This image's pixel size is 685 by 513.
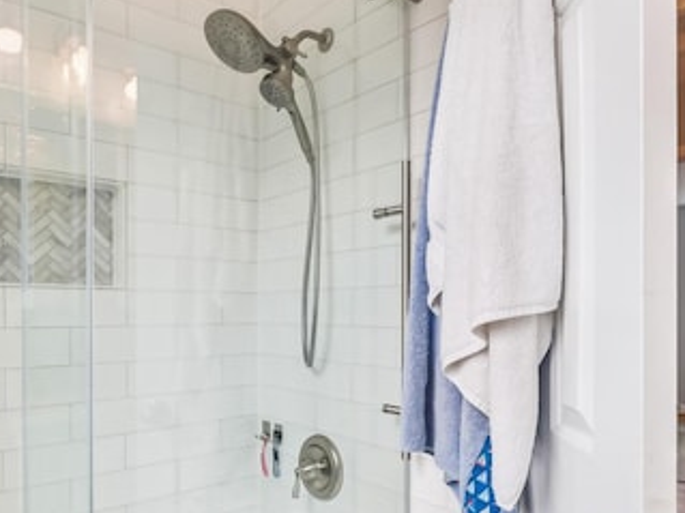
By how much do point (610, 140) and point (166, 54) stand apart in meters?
1.22

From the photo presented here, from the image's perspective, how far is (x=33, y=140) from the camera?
3.74 ft

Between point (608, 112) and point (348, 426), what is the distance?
1131 mm

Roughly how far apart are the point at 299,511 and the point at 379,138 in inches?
42.3

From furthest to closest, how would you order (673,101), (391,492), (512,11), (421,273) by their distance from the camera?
(391,492) > (421,273) > (512,11) > (673,101)

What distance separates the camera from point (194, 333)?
161cm

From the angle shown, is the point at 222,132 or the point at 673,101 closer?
the point at 673,101

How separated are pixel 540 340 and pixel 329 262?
87 cm

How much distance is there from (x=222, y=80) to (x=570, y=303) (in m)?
1.19

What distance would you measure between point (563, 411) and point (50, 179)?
1.03 m

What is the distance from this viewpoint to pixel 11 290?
1.49 metres

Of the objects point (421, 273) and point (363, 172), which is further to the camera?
point (363, 172)

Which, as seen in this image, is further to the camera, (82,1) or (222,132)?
(222,132)

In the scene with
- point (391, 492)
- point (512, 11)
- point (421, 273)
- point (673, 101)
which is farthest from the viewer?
point (391, 492)

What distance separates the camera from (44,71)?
1.18m

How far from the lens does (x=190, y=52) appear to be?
5.28 ft

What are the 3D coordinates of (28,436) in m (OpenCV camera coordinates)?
(-0.60, 0.34, 1.04)

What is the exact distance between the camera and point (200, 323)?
1.62m

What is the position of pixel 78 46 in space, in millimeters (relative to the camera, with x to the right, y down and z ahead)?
(-571, -447, 1261)

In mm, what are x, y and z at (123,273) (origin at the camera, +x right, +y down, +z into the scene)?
(-573, 48, 1476)

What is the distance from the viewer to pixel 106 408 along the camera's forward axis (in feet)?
4.56

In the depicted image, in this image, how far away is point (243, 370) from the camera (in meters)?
1.68

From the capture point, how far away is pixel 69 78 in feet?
3.96
